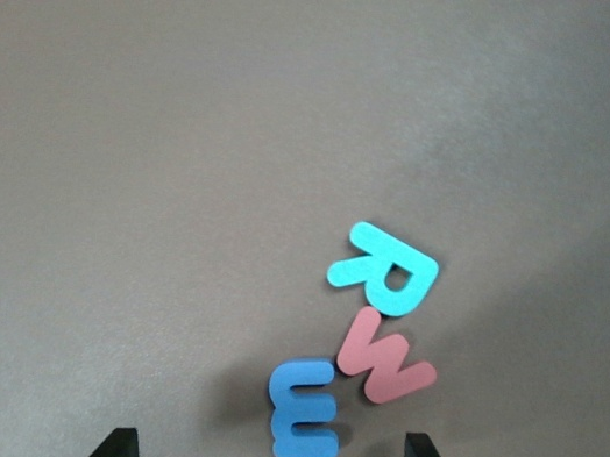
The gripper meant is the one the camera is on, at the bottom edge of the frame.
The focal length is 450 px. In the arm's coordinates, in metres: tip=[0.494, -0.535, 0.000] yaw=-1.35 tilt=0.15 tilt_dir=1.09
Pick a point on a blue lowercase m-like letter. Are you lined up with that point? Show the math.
Blue lowercase m-like letter: pixel (295, 444)
Where the gripper would land: (272, 453)
Offset right in the image: about 0.008 m
Offset up in the image: about 0.003 m
Image right, in the arm's axes = (cos(yaw), sin(yaw)) = (cos(-1.35), sin(-1.35)) = (0.219, -0.976)
Image up, in the arm's axes = (-sin(yaw), cos(yaw)) = (0.976, 0.219)
Move = offset right * image right + offset up * image up = 0.008 * (0.219, -0.976) + 0.003 * (0.976, 0.219) = (0.005, -0.007) m
New position = tip + move = (0.494, -0.535) + (0.005, -0.007) = (0.499, -0.542) m
Length of the move = sqrt(0.005^2 + (-0.007)^2) = 0.009 m
Lined up (within 0.02 m)? 0.009 < 0.02, so yes
